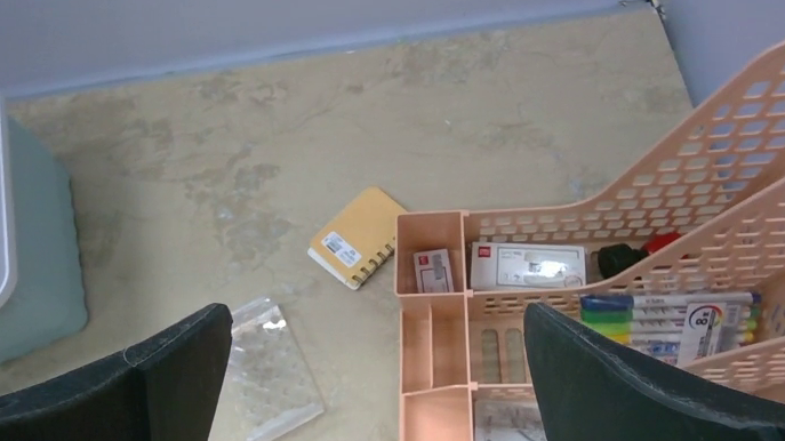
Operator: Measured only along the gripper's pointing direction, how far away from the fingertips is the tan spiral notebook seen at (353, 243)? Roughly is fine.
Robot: About 28 cm.
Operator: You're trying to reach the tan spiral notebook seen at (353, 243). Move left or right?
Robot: Left.
